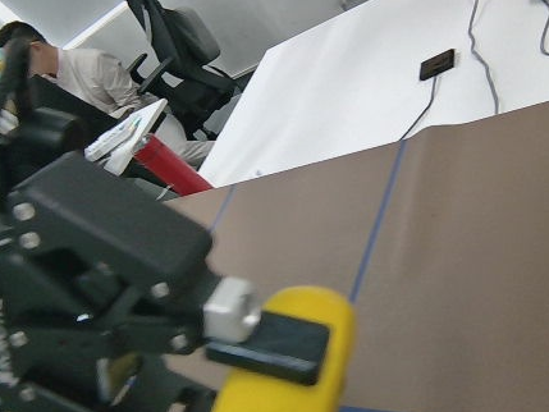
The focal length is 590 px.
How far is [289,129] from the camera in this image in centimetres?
139.2

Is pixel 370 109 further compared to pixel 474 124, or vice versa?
pixel 370 109

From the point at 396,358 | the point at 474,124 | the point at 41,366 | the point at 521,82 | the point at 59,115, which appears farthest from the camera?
the point at 521,82

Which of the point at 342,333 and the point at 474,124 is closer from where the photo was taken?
the point at 342,333

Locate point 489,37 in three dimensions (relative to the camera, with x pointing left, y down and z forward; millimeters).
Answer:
(-398, -311, 1060)

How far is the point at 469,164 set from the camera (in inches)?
29.11

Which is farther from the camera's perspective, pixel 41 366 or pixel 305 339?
pixel 41 366

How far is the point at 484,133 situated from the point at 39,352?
661 millimetres

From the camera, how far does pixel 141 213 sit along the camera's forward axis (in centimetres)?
19.1

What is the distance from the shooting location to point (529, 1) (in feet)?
3.42

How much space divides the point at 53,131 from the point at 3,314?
0.279 feet

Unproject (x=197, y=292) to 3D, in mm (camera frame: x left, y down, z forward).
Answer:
(24, 27, 188)

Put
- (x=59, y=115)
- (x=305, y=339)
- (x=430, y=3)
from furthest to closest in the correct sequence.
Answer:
(x=430, y=3), (x=59, y=115), (x=305, y=339)

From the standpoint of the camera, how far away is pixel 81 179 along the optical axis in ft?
0.64

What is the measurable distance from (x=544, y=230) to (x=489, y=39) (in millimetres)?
575

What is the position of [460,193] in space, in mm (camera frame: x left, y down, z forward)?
(-229, -15, 720)

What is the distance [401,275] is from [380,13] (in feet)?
3.06

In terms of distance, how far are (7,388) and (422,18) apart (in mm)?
1232

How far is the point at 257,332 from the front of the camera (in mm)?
194

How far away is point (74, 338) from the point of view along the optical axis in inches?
8.11

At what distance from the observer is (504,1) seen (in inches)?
43.16

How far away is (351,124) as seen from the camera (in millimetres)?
1217

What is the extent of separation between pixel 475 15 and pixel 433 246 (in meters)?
0.64
